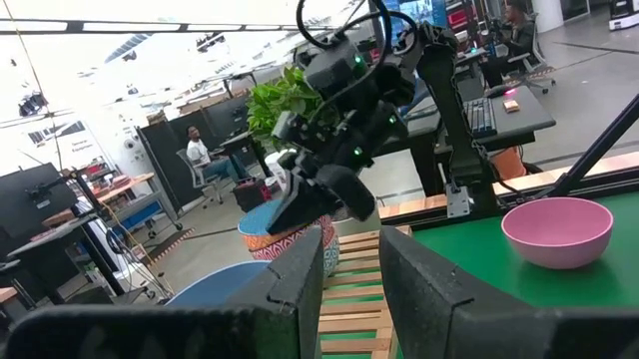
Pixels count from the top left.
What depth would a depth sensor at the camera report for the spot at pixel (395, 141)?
119 centimetres
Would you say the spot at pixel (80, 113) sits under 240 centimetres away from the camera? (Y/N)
N
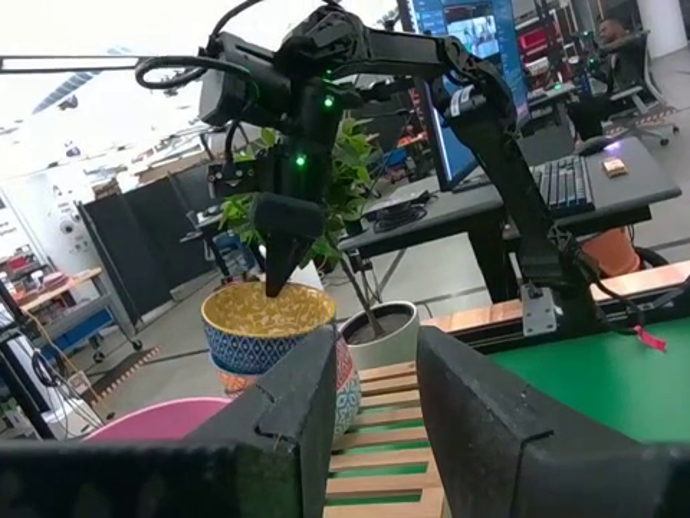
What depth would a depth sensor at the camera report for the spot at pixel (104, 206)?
482 centimetres
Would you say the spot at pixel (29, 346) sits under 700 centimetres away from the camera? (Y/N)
Y
